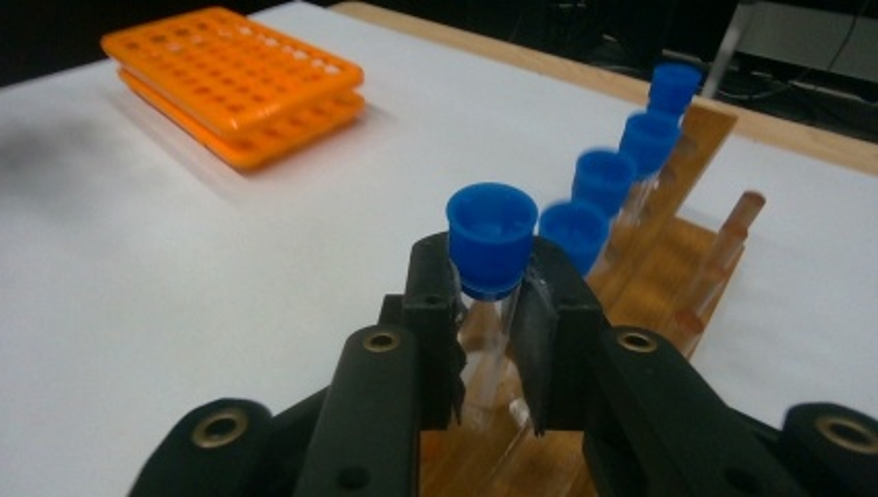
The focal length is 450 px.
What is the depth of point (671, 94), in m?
0.163
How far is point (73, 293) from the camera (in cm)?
25.8
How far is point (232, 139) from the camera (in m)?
0.315
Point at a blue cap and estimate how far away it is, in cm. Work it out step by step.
Location: (491, 210)
Endpoints: (491, 183), (491, 299)
Size in pixels = 299 − 183 = 116 px
Real size ≈ 2.1 cm
Depth = focal length × real size / size in pixels = 450 × 2.1 / 116 = 8.1 cm
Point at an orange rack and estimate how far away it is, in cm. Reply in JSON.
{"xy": [251, 88], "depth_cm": 34.1}
